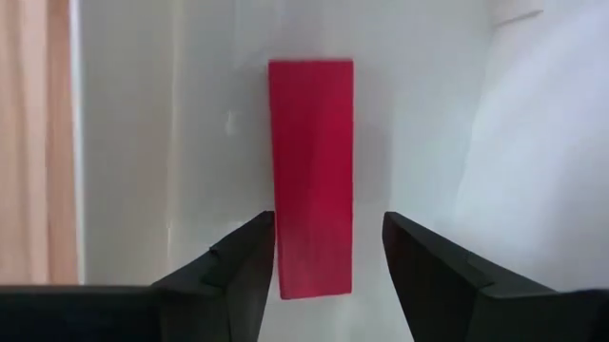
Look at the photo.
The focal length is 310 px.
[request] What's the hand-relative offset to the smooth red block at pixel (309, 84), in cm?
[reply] 0.9 cm to the left, 4.8 cm up and 1.1 cm forward
